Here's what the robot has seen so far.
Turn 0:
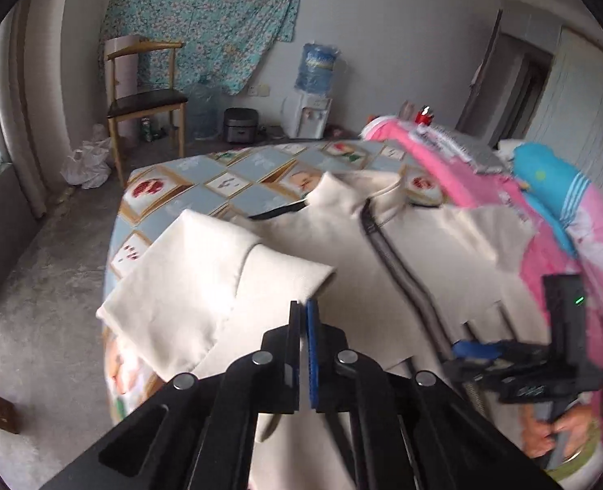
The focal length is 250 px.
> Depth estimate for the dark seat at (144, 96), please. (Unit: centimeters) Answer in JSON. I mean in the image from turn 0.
{"answer_cm": 93.3}
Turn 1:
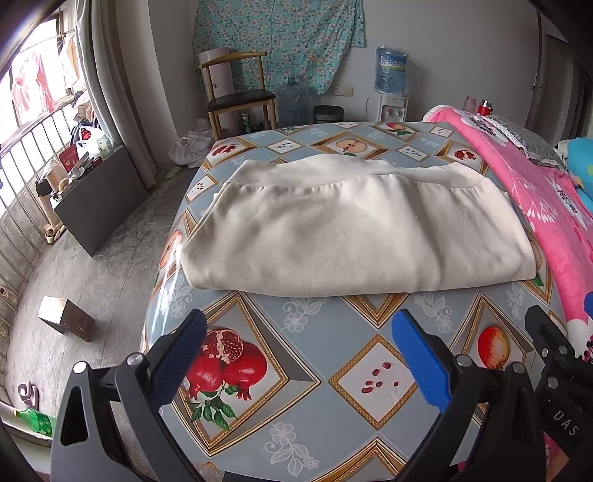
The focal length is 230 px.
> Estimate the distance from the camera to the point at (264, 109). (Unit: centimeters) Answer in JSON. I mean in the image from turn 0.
{"answer_cm": 173.4}
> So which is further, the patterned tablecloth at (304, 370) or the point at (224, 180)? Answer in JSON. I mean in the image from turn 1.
{"answer": "point at (224, 180)"}
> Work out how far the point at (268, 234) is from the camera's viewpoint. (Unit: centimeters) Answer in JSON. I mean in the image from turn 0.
{"answer_cm": 33.4}
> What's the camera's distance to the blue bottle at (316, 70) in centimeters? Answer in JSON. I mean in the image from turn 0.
{"answer_cm": 143.9}
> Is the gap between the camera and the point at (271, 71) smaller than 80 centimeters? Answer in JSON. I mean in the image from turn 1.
{"answer": false}
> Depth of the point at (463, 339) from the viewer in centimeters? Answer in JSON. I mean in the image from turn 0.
{"answer_cm": 27.0}
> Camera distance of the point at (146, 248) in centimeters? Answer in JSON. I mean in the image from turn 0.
{"answer_cm": 28.5}
